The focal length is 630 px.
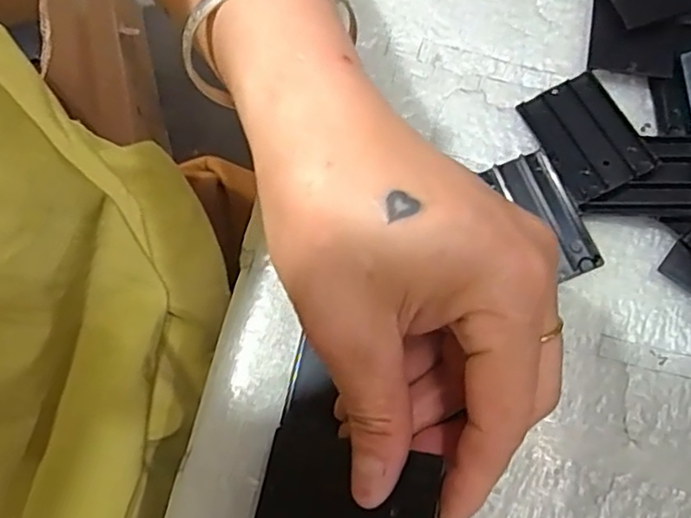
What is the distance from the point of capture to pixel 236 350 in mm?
250

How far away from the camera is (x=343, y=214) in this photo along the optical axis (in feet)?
0.521

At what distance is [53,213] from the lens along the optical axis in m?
0.229

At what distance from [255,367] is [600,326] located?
0.445ft

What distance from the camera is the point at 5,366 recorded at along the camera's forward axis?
0.210 metres

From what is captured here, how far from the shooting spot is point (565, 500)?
0.737ft

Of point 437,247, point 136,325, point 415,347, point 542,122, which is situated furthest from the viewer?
point 136,325

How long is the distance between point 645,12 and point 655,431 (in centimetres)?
17.5

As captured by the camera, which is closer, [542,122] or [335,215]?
[335,215]

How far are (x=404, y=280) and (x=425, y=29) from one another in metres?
0.167

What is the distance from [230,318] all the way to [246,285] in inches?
0.59

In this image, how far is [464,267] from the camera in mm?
152

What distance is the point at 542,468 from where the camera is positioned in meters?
0.229

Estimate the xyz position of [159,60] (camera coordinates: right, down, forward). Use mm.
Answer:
(-350, -376, 1242)

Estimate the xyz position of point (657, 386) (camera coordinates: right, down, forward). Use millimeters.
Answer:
(120, 49, 234)

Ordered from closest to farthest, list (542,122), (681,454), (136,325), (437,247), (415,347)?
(437,247) → (415,347) → (681,454) → (542,122) → (136,325)

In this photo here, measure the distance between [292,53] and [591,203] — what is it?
0.136m

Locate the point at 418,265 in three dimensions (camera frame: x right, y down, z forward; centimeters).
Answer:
(1.8, 0.2, 15.5)

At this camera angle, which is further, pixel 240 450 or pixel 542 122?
pixel 542 122

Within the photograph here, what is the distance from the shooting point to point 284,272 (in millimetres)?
172

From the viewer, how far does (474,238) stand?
15.3cm

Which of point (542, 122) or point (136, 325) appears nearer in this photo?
point (542, 122)

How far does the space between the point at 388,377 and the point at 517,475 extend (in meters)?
0.089
